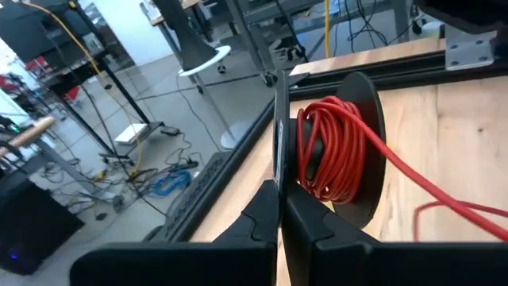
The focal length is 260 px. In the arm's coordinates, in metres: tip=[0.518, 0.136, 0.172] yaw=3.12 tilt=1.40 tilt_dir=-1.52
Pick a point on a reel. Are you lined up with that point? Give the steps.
Reel: at (349, 143)
Spot straight below the gripper: below the picture
Error right in the picture: about 0.033 m
Error up in the picture: about 0.007 m
Picture right, in the arm's axes = (cos(yaw), sin(yaw)) = (cos(3.12), sin(3.12)) = (-1.000, 0.022)
Picture up, in the arm's axes = (-sin(yaw), cos(yaw)) = (-0.022, -1.000)
Move = error right * picture right + error up * picture up = 0.033 * (-1.000, 0.022) + 0.007 * (-0.022, -1.000) = (-0.033, -0.006) m
New position = tip + move = (0.518, 0.136) + (-0.033, -0.006) = (0.485, 0.130) m
Distance to move = sqrt((-0.033)^2 + (-0.006)^2) = 0.034 m
Lined up (within 0.02 m)? 0.034 >= 0.02, so no
